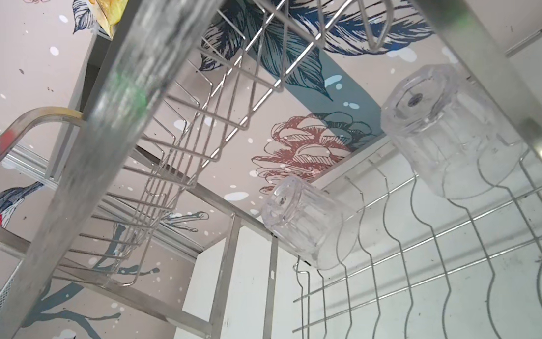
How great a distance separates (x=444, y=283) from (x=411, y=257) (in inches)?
1.89

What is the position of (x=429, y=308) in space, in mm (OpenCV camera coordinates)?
(155, 130, 334)

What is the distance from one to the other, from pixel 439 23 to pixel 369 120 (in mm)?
446

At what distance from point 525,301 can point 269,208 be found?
246 millimetres

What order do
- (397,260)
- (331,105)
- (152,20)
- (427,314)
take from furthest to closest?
(331,105)
(397,260)
(427,314)
(152,20)

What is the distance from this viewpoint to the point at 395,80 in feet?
1.701

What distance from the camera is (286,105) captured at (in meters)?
0.583

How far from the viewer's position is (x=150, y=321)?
0.794 m

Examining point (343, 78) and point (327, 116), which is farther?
point (327, 116)

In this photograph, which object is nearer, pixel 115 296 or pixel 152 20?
pixel 152 20

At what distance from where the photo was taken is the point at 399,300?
0.363 meters

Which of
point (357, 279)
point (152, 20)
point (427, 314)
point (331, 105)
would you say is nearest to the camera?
point (152, 20)

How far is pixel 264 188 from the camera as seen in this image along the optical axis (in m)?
0.730

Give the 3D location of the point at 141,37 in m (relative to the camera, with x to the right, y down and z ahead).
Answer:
(-0.028, -0.026, 0.070)

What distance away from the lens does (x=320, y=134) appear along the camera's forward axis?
1.987 ft

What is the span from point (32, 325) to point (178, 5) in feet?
2.687

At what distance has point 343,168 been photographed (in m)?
0.573

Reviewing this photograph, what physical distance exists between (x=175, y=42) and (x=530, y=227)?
0.350 meters

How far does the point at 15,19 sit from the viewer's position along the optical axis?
538 mm

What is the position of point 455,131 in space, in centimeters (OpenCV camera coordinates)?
(14.8, -2.7, 28.3)

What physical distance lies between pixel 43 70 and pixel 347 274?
62.6cm

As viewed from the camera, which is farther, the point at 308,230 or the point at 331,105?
the point at 331,105

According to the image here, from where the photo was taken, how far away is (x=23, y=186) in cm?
74.0
